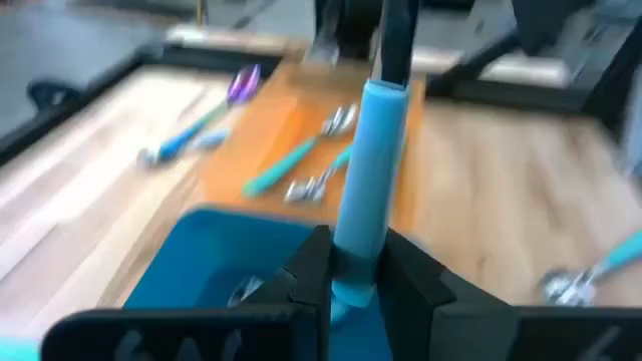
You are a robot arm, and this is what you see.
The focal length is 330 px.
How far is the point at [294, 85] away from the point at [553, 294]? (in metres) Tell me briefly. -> Best guess: 0.389m.
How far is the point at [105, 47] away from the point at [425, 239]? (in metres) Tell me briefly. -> Best guess: 3.278m.
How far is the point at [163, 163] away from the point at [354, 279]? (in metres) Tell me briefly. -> Best guess: 0.361m.
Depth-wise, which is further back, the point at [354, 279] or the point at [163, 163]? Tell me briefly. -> My answer is the point at [163, 163].
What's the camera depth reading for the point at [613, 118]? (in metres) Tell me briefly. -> Looks like 0.434m.
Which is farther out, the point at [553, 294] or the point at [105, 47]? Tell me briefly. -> That's the point at [105, 47].
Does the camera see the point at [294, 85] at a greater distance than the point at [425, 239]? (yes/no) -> Yes
